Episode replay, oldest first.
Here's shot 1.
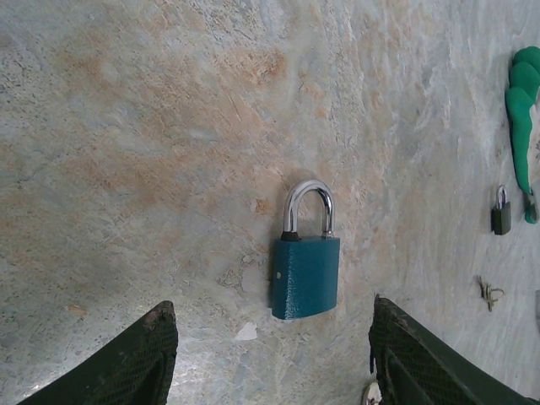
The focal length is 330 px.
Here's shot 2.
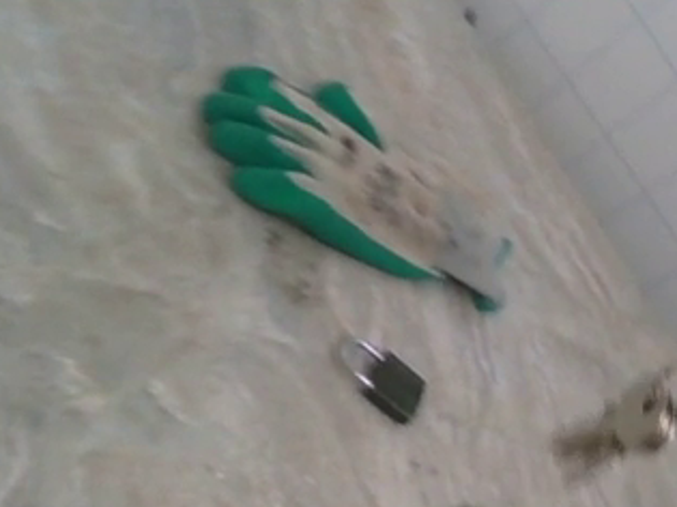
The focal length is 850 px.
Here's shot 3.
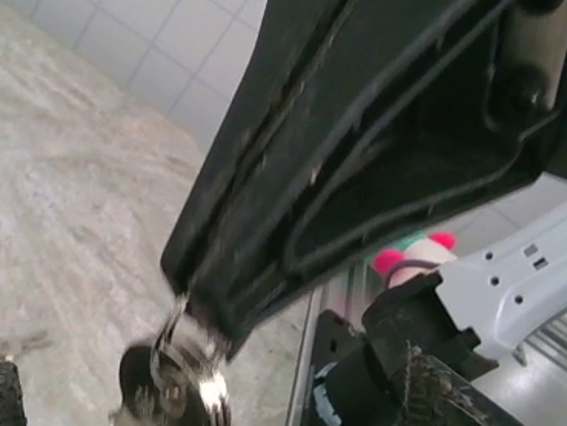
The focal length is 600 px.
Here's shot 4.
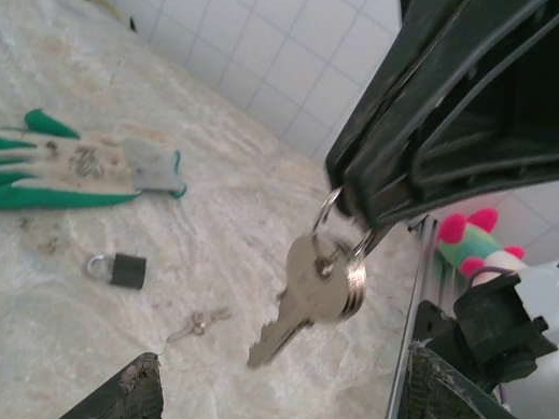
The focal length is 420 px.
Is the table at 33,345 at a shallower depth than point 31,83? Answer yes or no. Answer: yes
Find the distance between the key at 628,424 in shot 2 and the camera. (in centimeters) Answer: 20.6
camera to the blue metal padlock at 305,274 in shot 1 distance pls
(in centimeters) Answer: 14.7
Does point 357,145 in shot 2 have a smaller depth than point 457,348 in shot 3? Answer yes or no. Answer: no
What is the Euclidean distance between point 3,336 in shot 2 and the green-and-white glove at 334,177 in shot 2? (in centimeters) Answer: 21.3
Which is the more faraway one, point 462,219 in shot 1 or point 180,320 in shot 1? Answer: point 462,219 in shot 1
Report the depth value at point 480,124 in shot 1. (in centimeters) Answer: 31.5
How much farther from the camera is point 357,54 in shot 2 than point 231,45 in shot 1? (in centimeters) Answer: 49.6
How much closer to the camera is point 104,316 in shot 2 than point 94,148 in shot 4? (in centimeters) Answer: 8.5
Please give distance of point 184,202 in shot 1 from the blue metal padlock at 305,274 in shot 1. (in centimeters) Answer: 6.3
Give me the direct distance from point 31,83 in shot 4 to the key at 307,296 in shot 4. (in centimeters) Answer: 53.9
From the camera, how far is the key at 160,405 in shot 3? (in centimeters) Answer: 8.6
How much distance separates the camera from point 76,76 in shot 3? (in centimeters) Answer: 61.6
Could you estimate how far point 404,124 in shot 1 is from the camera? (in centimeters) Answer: 22.2
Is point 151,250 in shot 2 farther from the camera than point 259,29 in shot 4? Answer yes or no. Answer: no
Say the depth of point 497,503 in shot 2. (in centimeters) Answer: 44.6
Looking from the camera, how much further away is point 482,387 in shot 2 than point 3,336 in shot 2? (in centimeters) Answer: 16.4
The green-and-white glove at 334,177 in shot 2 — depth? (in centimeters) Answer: 48.8
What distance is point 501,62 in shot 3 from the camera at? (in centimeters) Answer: 10.5
